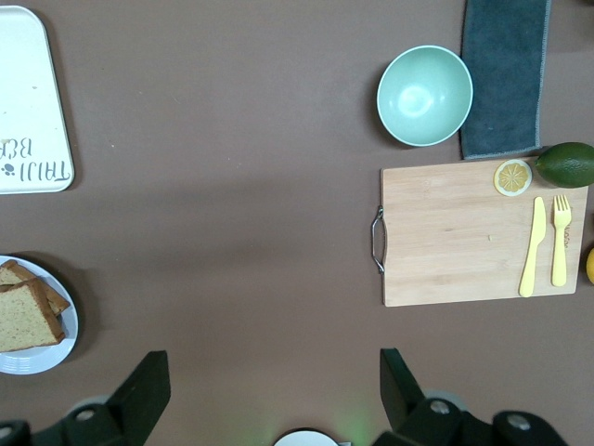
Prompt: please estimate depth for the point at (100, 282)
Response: 62.0 cm

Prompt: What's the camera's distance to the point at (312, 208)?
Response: 58.7 cm

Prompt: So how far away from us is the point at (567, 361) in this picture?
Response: 65.3 cm

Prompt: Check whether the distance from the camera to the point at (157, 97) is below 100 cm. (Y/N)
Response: Y

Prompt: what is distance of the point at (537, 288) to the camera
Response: 60.9 cm

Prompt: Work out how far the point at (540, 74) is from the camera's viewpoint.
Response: 53.4 cm

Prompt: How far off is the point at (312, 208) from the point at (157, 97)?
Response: 29.4 cm

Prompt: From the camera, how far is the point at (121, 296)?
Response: 62.7 cm

